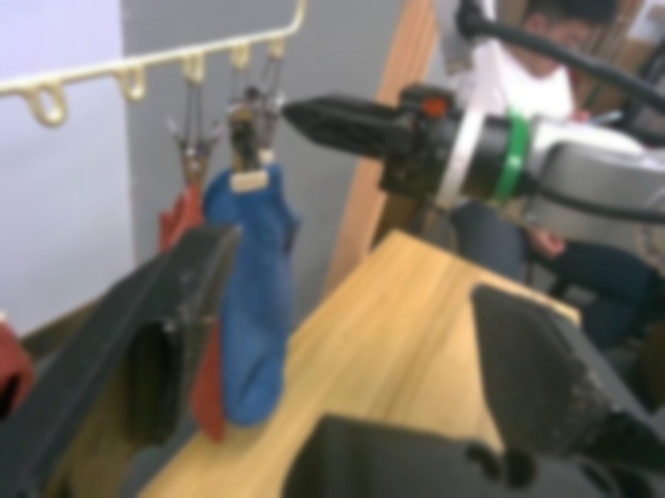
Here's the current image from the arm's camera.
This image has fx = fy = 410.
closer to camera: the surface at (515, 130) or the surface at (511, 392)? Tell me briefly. The surface at (511, 392), I think.
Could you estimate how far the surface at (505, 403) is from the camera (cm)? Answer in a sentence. I'd estimate 8.2 cm.
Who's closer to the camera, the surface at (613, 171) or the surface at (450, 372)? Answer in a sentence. It's the surface at (613, 171).
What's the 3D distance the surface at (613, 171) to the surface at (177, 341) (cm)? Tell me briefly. Just about 21.6 cm.
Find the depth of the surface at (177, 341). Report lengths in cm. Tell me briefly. About 6.2 cm.
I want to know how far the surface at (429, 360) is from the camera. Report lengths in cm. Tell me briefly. Estimated at 43.3 cm.
